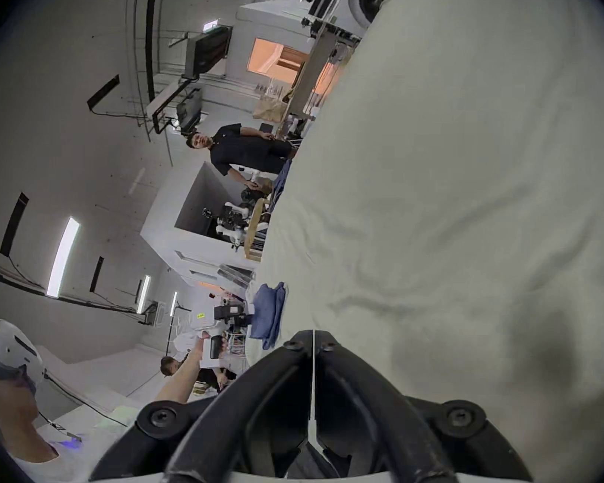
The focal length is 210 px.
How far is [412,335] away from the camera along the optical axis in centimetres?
13.3

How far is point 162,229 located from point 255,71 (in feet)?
17.130

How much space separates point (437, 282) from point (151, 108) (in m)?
4.832

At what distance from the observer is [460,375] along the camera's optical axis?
0.084 metres

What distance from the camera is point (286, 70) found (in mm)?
5362

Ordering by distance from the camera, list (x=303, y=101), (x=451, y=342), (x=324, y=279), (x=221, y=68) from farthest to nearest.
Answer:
(x=221, y=68)
(x=303, y=101)
(x=324, y=279)
(x=451, y=342)

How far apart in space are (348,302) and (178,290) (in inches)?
349.45

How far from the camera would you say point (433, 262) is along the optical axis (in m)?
0.135

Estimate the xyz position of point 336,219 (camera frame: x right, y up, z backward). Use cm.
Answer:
(5.5, 3.7, -33.9)

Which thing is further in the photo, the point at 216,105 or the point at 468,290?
the point at 216,105

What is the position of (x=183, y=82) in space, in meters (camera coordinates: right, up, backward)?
(-3.197, 4.184, -3.990)

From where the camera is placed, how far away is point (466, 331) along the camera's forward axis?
0.091 metres

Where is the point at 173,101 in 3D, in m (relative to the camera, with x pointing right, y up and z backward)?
(-3.585, 3.841, -4.281)

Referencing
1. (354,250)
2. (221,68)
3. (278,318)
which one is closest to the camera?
(354,250)

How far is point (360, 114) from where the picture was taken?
35.6 cm

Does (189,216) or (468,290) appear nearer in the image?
(468,290)

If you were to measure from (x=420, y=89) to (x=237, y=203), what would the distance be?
6571 millimetres

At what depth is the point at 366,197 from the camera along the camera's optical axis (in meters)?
0.258

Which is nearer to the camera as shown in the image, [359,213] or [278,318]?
[359,213]

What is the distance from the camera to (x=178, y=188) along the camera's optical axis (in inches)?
171.98

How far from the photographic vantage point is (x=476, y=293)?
0.094 metres

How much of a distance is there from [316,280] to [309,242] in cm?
11.4

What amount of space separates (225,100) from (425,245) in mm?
6920
